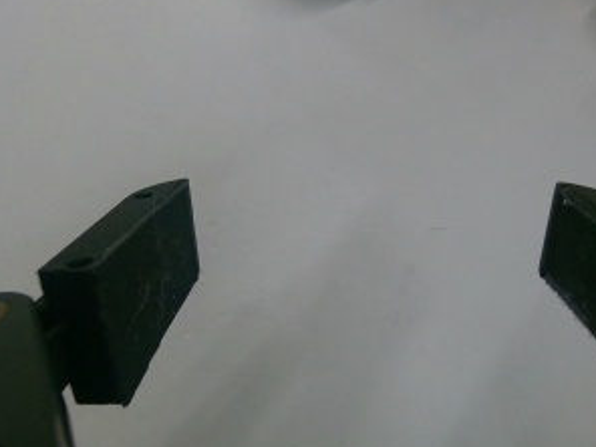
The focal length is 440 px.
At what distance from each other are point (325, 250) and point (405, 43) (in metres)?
0.143

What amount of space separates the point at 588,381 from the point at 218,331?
0.137m

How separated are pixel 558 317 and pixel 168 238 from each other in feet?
0.500

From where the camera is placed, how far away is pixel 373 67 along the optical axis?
0.233 m

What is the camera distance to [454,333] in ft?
0.526

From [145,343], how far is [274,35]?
20.0cm

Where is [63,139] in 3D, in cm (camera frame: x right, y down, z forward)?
(-10.0, -3.6, 19.8)

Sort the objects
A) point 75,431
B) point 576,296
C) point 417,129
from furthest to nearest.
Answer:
1. point 417,129
2. point 75,431
3. point 576,296

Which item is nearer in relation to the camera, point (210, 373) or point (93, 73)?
point (210, 373)

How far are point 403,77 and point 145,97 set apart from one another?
0.131 meters

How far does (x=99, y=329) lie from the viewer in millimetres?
75

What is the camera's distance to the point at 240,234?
17.8 cm

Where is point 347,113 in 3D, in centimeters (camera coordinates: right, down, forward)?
(2.5, -5.4, 21.4)

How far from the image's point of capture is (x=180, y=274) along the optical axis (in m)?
0.101

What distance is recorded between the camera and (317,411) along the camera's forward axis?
14.5 cm

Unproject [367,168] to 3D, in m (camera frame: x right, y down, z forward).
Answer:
(0.032, -0.025, 0.198)

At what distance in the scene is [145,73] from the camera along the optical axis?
0.221 metres

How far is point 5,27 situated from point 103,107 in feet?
0.254

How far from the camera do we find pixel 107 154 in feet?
0.640

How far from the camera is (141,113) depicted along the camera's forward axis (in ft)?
0.680

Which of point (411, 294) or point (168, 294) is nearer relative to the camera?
point (168, 294)

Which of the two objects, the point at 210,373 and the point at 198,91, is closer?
the point at 210,373

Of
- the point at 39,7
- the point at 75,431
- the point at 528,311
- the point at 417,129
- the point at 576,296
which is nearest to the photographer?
the point at 576,296
